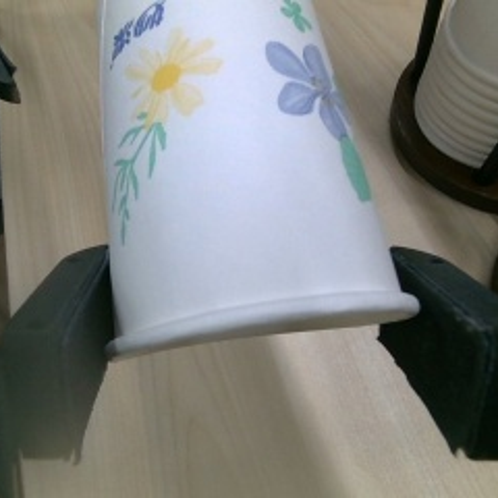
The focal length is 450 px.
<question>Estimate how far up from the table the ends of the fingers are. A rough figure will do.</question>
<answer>8 cm</answer>
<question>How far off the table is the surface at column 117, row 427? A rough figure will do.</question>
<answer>0 cm</answer>
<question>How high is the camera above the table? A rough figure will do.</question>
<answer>18 cm</answer>
